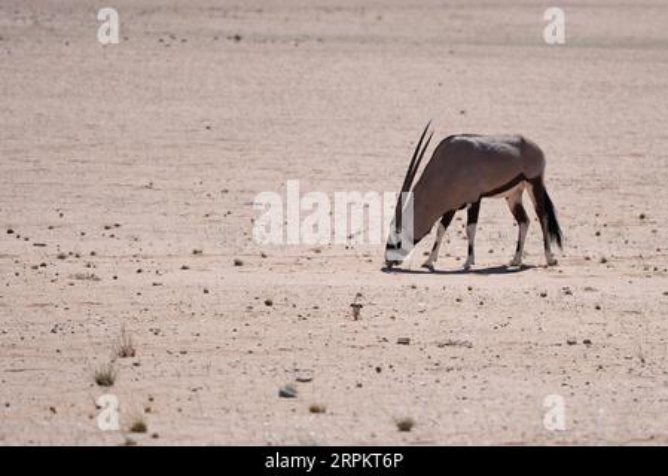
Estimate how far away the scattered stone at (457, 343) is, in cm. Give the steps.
Edges: (437, 343), (472, 344)
True span ≈ 27.9 cm
Span in the image = √((472 - 437)² + (344 - 343)²) = 35 px
Focal length ≈ 1650 px
Distance = focal length · true span / span in the image = 1650 · 27.9 / 35 = 1315.3 cm
